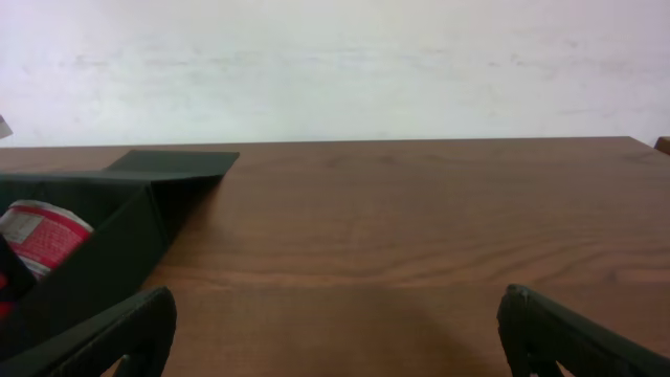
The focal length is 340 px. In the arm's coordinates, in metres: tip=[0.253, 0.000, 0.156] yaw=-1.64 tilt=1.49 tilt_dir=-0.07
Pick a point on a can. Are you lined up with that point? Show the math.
Can: pixel (38, 236)
Spot straight below the gripper: below the picture
Error right in the picture ≈ -0.231 m
Error up in the picture ≈ 0.141 m
Picture right, in the arm's axes = (cos(yaw), sin(yaw)) = (cos(-1.64), sin(-1.64)) = (-0.069, -0.998)
Picture up, in the arm's axes = (-sin(yaw), cos(yaw)) = (0.998, -0.069)
Move = error right × picture right + error up × picture up = -0.231 × (-0.069, -0.998) + 0.141 × (0.998, -0.069) = (0.157, 0.221) m
New position = tip + move = (0.253, 0.000) + (0.157, 0.221) = (0.410, 0.221) m
Distance to move = √(0.157² + 0.221²) = 0.271 m
Lined up (within 0.02 m)? 0.271 ≥ 0.02, so no
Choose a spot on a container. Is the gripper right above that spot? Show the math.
Container: pixel (115, 236)
Spot straight below the gripper: below the picture
Error right in the picture ≈ -0.191 m
Error up in the picture ≈ 0.165 m
Picture right, in the arm's axes = (cos(yaw), sin(yaw)) = (cos(-1.64), sin(-1.64)) = (-0.069, -0.998)
Picture up, in the arm's axes = (-sin(yaw), cos(yaw)) = (0.998, -0.069)
Move = error right × picture right + error up × picture up = -0.191 × (-0.069, -0.998) + 0.165 × (0.998, -0.069) = (0.178, 0.179) m
New position = tip + move = (0.253, 0.000) + (0.178, 0.179) = (0.431, 0.179) m
Distance to move = √(0.178² + 0.179²) = 0.252 m
Lined up (within 0.02 m)? 0.252 ≥ 0.02, so no
